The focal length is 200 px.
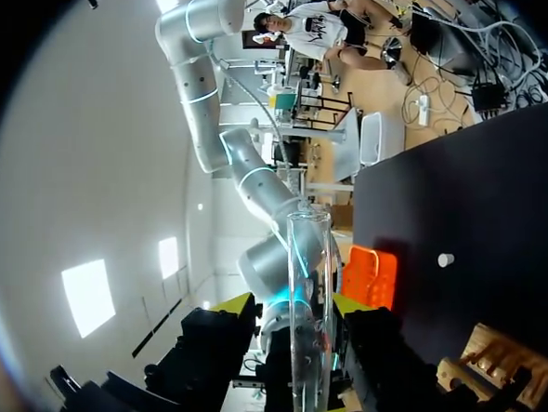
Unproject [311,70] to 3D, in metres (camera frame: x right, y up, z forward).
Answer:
(0.642, 2.574, 3.025)

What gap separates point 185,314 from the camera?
10.148ft

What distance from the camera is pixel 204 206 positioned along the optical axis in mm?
4717

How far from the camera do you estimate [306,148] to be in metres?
4.727

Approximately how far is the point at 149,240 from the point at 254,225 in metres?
3.174

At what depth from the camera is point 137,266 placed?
76.79 inches

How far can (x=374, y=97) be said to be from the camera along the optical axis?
64.04 inches

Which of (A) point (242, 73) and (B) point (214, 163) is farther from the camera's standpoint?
(A) point (242, 73)

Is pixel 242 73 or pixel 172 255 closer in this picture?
pixel 172 255

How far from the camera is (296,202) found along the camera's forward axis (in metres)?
0.385

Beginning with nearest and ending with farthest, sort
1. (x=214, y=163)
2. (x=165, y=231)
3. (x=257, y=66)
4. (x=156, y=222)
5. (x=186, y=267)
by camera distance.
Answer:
(x=214, y=163) < (x=156, y=222) < (x=165, y=231) < (x=186, y=267) < (x=257, y=66)

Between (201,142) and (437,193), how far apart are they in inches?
21.52

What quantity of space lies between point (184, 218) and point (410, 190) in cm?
388.1

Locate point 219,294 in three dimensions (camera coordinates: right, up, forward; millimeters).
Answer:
(-1600, -2495, 5111)

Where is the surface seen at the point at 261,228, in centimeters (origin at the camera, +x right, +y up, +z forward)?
(-33.5, -59.3, 523.6)

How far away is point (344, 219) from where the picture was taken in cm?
219.0

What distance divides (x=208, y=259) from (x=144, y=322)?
9.990 ft

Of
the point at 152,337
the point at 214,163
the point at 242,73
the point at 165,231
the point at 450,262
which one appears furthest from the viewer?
the point at 242,73

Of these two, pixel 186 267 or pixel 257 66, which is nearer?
pixel 186 267

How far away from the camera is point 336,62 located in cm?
255.8

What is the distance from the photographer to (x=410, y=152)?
344mm

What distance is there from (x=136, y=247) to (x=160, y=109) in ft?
6.531

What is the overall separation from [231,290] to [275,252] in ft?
17.918
